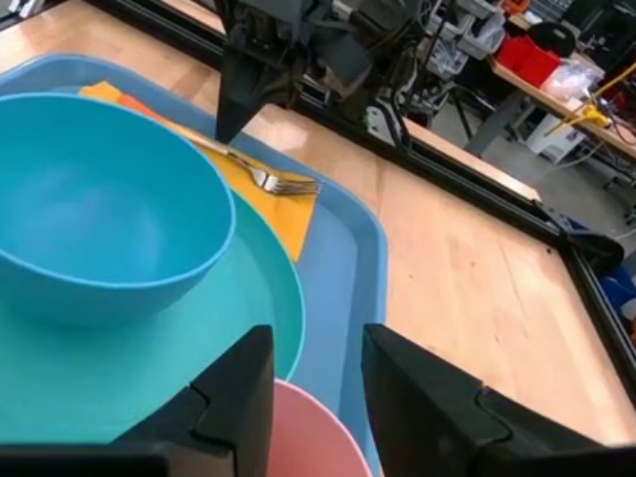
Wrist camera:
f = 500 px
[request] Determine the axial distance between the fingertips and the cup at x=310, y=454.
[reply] Approximately 47 mm.
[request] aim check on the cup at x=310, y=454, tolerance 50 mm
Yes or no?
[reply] No.
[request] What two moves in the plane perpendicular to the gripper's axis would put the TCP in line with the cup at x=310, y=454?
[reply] Right: 5 mm, then down: 74 mm.
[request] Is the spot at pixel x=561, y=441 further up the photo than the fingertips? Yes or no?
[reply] No.
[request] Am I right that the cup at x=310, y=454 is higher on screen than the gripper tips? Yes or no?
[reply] No.
